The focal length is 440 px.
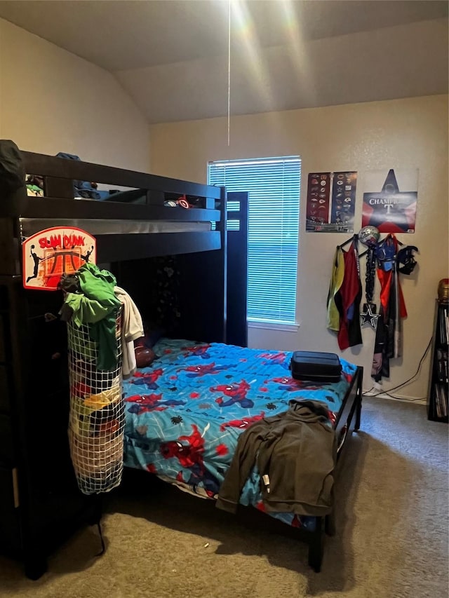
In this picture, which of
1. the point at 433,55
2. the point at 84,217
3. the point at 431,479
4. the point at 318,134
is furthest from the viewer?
the point at 318,134

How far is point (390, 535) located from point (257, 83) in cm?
333

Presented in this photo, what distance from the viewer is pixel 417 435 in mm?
3201

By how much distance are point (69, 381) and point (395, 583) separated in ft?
5.31

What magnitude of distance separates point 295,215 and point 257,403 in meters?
2.14

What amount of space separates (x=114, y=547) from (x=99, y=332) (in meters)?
1.09

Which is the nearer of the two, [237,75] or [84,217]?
[84,217]

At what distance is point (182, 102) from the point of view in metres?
3.99

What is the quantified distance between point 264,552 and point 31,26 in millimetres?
3419

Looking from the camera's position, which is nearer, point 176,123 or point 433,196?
point 433,196

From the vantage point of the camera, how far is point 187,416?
231 centimetres

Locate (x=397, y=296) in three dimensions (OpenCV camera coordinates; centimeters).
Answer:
(144, -2, 368)

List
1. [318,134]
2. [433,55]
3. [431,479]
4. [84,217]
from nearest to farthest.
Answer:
[84,217] < [431,479] < [433,55] < [318,134]

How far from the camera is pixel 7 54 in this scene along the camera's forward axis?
2.83 meters

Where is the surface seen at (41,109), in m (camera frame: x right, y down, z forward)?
(-1.29, -1.35, 3.12)

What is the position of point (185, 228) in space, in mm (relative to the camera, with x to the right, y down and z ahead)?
(-262, -477, 2969)

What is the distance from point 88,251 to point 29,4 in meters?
1.85

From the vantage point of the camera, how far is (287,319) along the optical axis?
423 cm

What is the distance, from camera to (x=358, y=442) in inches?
120

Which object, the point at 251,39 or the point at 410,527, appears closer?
the point at 410,527

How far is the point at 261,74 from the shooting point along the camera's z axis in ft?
11.6

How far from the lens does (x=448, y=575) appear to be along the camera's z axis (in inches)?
75.3

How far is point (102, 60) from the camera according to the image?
3.51 metres
